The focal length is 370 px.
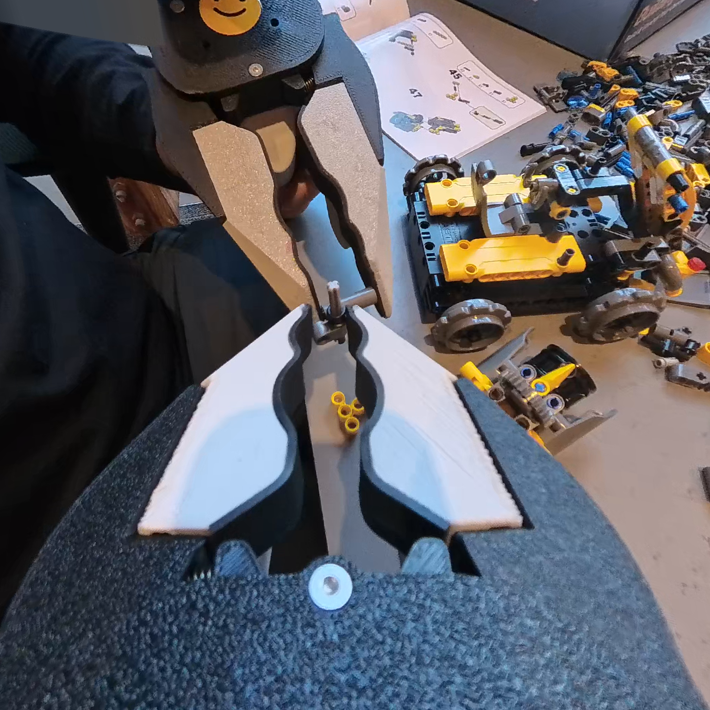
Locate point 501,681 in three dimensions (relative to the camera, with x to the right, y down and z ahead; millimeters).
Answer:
(17, 38, 45)

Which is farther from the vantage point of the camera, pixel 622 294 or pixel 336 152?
pixel 622 294

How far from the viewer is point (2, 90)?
26.2cm

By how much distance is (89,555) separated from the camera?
0.057m

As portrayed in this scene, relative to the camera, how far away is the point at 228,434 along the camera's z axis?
0.260 ft

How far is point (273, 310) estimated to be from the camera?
35.9cm

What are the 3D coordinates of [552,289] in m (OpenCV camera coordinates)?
(0.110, -0.037, 0.216)

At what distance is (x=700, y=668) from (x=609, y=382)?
0.125 meters

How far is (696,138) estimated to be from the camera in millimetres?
298

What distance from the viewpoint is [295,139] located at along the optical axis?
0.179 metres

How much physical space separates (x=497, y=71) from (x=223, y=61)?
0.300 metres

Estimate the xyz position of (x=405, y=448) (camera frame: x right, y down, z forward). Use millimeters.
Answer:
(10, 19, 79)

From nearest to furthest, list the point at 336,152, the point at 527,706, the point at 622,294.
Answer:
the point at 527,706 → the point at 336,152 → the point at 622,294

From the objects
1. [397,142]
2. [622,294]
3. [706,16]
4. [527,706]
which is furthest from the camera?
[706,16]

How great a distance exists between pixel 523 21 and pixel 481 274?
13.53 inches

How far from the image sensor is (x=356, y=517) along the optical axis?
184mm

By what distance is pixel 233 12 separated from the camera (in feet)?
0.495

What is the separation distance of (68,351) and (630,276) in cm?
33.3

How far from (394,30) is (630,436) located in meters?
0.395

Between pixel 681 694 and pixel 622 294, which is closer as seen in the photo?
pixel 681 694

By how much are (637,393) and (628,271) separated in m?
0.067

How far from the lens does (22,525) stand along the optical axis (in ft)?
0.609
